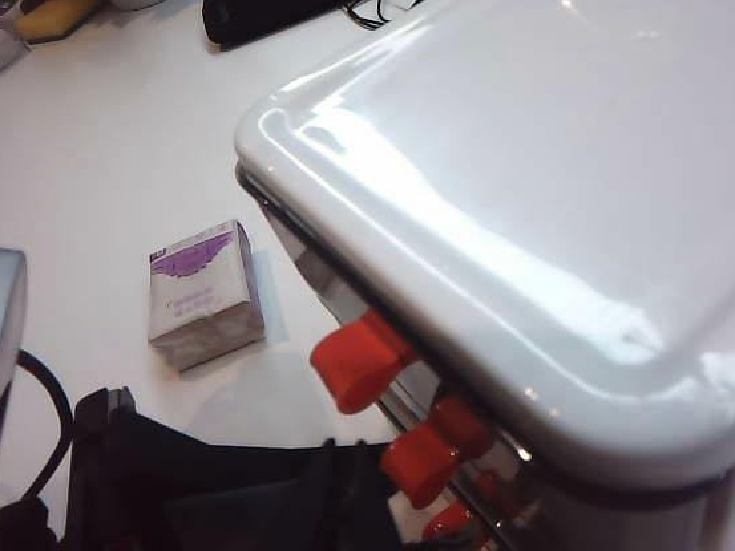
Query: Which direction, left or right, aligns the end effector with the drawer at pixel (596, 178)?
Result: Right.
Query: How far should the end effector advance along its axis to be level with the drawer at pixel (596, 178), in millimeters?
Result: Approximately 32 millimetres.
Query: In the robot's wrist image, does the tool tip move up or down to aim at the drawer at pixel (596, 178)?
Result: Up.
